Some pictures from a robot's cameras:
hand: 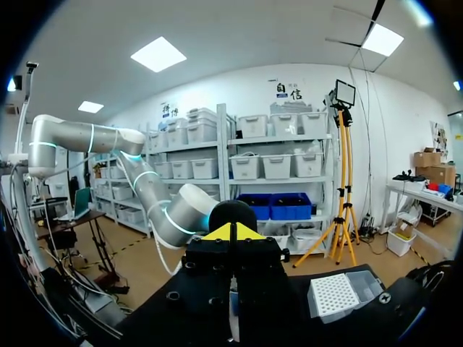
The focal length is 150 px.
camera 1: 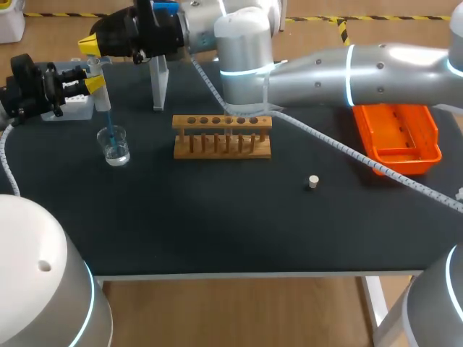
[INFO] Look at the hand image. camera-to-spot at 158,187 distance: 0.40 m.
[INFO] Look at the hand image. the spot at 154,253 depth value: 1.59 m.
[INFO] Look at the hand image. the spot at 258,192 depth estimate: 2.07 m.
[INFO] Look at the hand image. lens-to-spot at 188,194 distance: 0.34 m.
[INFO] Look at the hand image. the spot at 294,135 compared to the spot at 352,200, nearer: The spot at 294,135.
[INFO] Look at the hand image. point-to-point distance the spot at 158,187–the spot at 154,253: 1.80 m.
